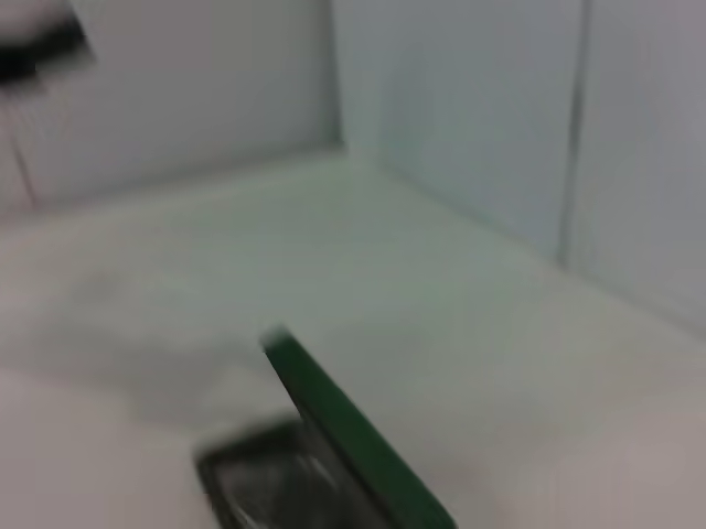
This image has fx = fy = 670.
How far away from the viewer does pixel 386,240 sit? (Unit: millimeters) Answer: Roughly 660 millimeters from the viewpoint.
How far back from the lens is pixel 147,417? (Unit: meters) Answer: It's 0.444 meters away.
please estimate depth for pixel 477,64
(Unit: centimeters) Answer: Depth: 62.3 centimeters.
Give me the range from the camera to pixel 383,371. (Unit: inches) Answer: That's 18.8 inches.
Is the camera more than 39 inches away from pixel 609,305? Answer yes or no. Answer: no
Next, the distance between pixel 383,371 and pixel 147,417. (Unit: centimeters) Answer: roughly 16.2 centimeters
